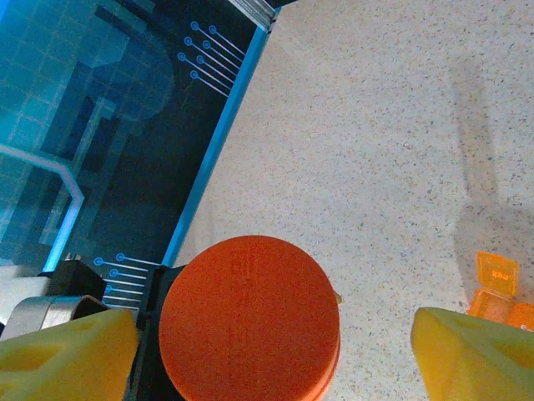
For the jaws to reach the round cap near <250, 318>, they need to travel 0.6 cm to the left, 0.7 cm up and 0.4 cm back.
